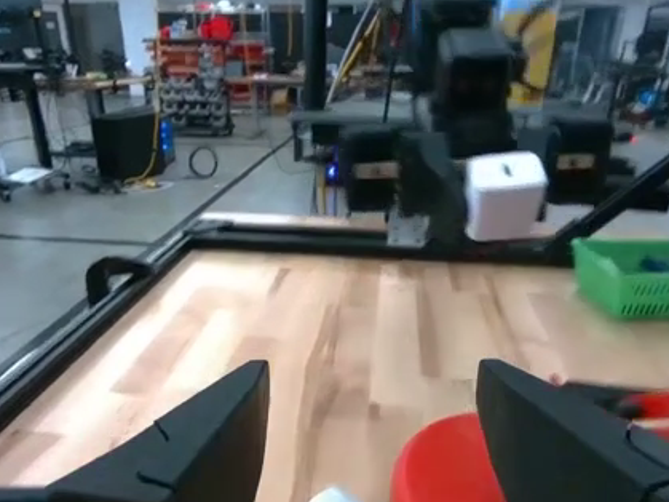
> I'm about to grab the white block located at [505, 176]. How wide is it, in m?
0.041 meters
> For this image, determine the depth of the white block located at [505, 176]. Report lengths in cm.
28.5 centimeters
